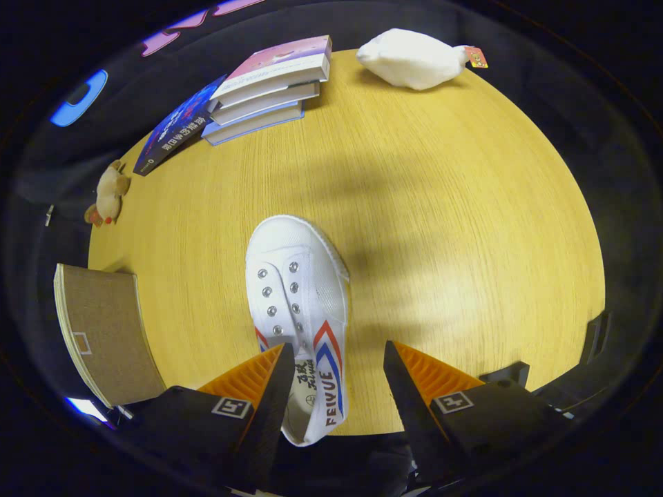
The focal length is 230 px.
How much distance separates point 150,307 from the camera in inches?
11.13

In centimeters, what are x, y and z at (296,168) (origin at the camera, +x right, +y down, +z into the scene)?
(-4.2, -11.0, 25.2)

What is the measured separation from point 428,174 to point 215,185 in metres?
0.275

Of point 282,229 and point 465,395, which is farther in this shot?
point 282,229

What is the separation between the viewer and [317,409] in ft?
0.461

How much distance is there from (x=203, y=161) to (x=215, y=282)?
0.754ft

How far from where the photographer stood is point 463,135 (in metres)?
0.206

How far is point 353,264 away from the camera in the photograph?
21.2 centimetres

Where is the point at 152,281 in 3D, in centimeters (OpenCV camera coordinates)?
(-30.0, 6.0, 28.9)

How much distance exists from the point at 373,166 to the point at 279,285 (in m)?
0.170

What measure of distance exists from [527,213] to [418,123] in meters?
0.176

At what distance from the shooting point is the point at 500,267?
0.173 m

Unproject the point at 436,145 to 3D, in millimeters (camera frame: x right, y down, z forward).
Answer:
(117, -136, 213)

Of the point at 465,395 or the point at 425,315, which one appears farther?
the point at 425,315

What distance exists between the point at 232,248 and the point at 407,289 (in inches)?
7.87

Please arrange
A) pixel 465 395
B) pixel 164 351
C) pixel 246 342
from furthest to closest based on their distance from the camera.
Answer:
pixel 164 351, pixel 246 342, pixel 465 395

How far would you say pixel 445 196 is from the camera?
0.660 ft

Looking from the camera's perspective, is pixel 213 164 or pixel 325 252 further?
pixel 213 164

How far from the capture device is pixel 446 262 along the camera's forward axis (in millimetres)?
189

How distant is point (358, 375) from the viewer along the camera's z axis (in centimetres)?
18.8

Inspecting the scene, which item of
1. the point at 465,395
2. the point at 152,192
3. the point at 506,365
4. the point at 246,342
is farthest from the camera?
the point at 152,192

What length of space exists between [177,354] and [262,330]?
0.723 ft

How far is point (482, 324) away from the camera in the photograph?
167 millimetres
